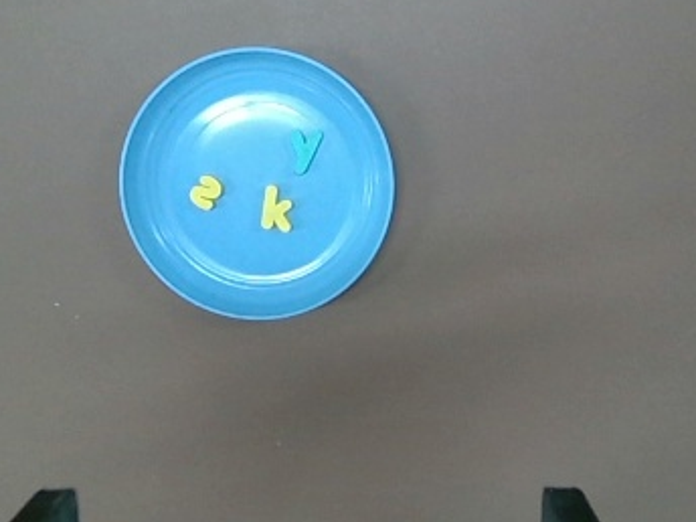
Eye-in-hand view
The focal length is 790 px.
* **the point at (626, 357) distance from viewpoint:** 61.0 cm
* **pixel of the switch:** not in this picture
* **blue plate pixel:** (195, 266)
